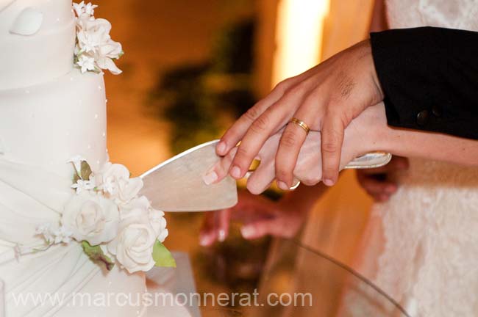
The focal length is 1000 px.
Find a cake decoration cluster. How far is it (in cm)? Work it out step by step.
Pixel: (110, 219)
Opposite edges: (72, 188), (173, 265)
Size in pixels = √((173 − 72)² + (265 − 188)²) = 127 px
Real size ≈ 11.6 cm
Depth = focal length × real size ÷ size in pixels = 1000 × 11.6 ÷ 127 = 91.3 cm
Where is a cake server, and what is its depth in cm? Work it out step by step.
Pixel: (191, 184)
Opposite edges: (143, 188), (390, 158)
Size in pixels = √((390 − 143)² + (188 − 158)²) = 249 px
Real size ≈ 25.7 cm
Depth = focal length × real size ÷ size in pixels = 1000 × 25.7 ÷ 249 = 103.2 cm
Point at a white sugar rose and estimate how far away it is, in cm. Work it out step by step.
Pixel: (134, 238)
Opposite edges: (133, 272), (137, 199)
Size in pixels = √((137 − 133)² + (272 − 199)²) = 73 px
Real size ≈ 6.8 cm
Depth = focal length × real size ÷ size in pixels = 1000 × 6.8 ÷ 73 = 93.2 cm
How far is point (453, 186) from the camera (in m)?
1.235
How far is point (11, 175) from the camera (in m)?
0.882
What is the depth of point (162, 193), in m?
1.014
